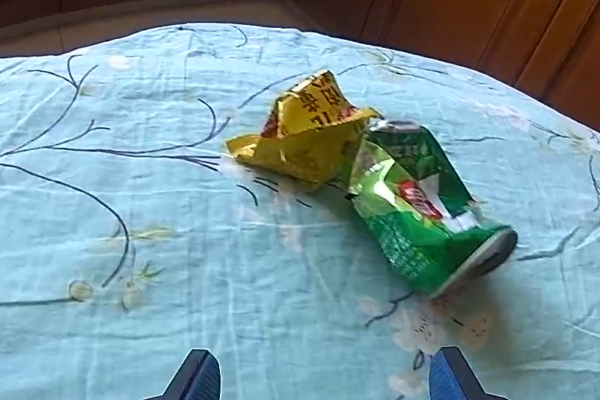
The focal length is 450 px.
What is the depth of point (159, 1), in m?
1.18
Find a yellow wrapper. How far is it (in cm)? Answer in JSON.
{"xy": [311, 128], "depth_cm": 19.5}
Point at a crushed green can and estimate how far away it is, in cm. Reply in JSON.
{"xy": [434, 234], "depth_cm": 17.9}
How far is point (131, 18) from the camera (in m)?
1.16
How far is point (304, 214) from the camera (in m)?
0.22
